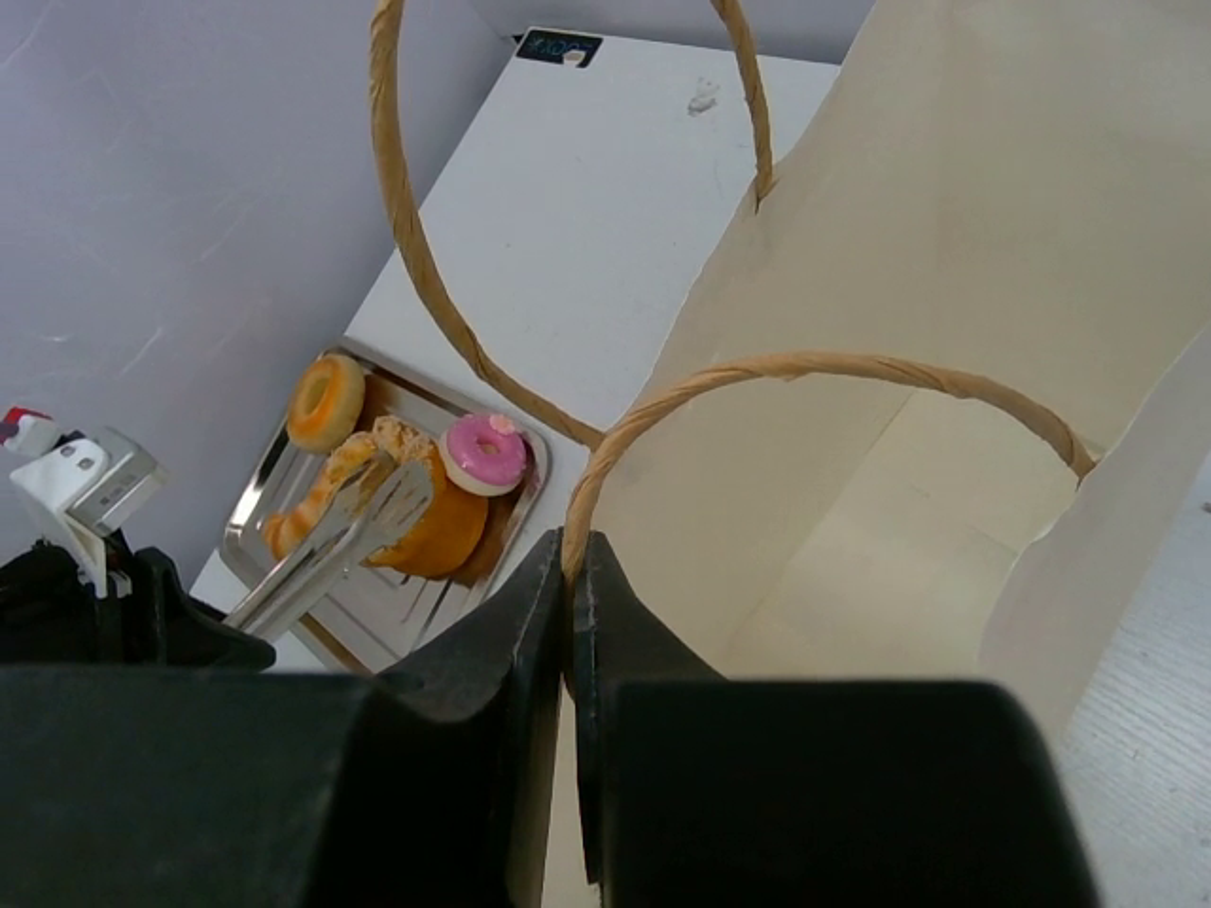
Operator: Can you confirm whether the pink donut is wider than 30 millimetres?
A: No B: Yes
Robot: B
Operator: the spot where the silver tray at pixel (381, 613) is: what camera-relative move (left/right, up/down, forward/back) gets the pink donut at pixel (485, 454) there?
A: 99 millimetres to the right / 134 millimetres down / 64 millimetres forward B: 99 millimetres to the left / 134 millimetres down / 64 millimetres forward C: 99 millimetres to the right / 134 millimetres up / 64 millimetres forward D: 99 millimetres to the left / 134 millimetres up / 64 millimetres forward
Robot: B
